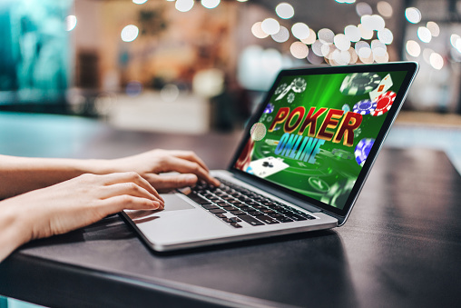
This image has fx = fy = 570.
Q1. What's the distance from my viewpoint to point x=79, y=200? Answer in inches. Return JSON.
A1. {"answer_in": 23.3}

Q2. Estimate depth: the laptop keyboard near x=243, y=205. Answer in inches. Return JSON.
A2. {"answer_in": 26.0}

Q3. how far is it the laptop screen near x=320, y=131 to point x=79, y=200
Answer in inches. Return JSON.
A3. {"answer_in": 12.1}

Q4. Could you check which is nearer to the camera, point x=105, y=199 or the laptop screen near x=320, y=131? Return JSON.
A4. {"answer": "point x=105, y=199"}

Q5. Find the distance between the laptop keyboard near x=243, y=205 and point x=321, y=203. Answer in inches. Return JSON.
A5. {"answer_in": 3.5}

